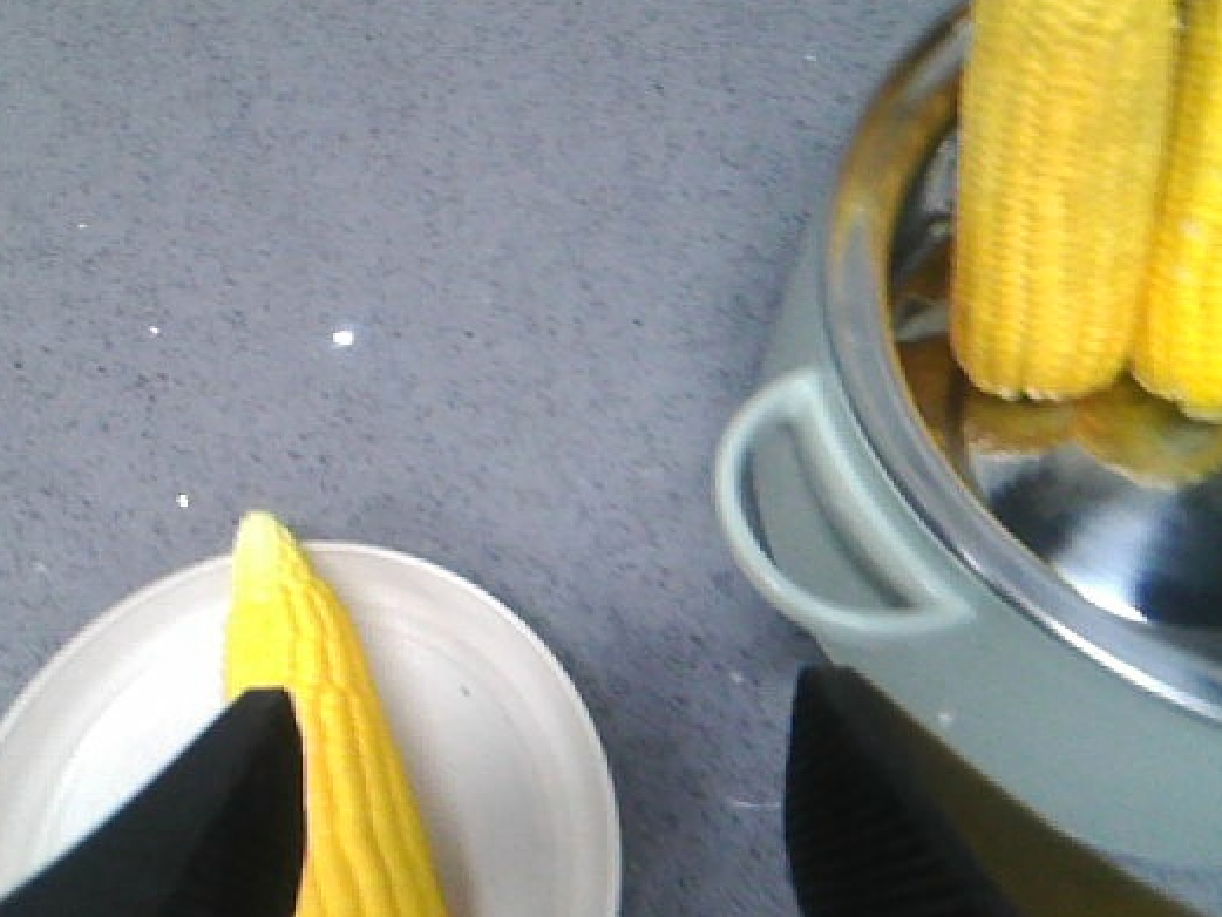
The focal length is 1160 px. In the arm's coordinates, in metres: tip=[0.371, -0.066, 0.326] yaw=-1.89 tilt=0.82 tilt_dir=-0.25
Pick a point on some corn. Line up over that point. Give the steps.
Corn: pixel (1068, 83)
Going straight down, the gripper lands at: (582, 913)
Gap right in the image ~ 0.120 m
Gap up in the image ~ 0.178 m
Image right, in the arm's axes = (cos(yaw), sin(yaw)) = (cos(-1.89), sin(-1.89)) = (-0.314, -0.949)
Image up, in the arm's axes = (-sin(yaw), cos(yaw)) = (0.949, -0.314)
Move = gap right * image right + gap up * image up = 0.120 * (-0.314, -0.949) + 0.178 * (0.949, -0.314) = (0.131, -0.170) m
Target = tip + move = (0.371, -0.066) + (0.131, -0.170) = (0.502, -0.236) m
Length of the move = sqrt(0.131**2 + (-0.170)**2) = 0.215 m
Lined up before moving (within 0.02 m)? 0.215 >= 0.02, so no
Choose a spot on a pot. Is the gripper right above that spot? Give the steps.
Pot: pixel (1094, 617)
Going straight down, the gripper lands at: (582, 913)
Gap right in the image ~ 0.110 m
Gap up in the image ~ 0.051 m
Image right, in the arm's axes = (cos(yaw), sin(yaw)) = (cos(-1.89), sin(-1.89)) = (-0.314, -0.949)
Image up, in the arm's axes = (-sin(yaw), cos(yaw)) = (0.949, -0.314)
Move = gap right * image right + gap up * image up = 0.110 * (-0.314, -0.949) + 0.051 * (0.949, -0.314) = (0.014, -0.120) m
Target = tip + move = (0.371, -0.066) + (0.014, -0.120) = (0.385, -0.186) m
Length of the move = sqrt(0.014**2 + (-0.120)**2) = 0.121 m
Lined up (within 0.02 m)? 0.121 >= 0.02, so no
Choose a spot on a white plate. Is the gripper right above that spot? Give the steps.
White plate: pixel (500, 744)
Going straight down, the gripper lands at: (582, 913)
Gap right in the image ~ -0.025 m
Gap up in the image ~ 0.050 m
Image right, in the arm's axes = (cos(yaw), sin(yaw)) = (cos(-1.89), sin(-1.89)) = (-0.314, -0.949)
Image up, in the arm's axes = (-sin(yaw), cos(yaw)) = (0.949, -0.314)
Move = gap right * image right + gap up * image up = -0.025 * (-0.314, -0.949) + 0.050 * (0.949, -0.314) = (0.055, 0.008) m
Target = tip + move = (0.371, -0.066) + (0.055, 0.008) = (0.426, -0.058) m
Length of the move = sqrt(0.055**2 + 0.008**2) = 0.056 m
Lined up (within 0.02 m)? 0.056 >= 0.02, so no
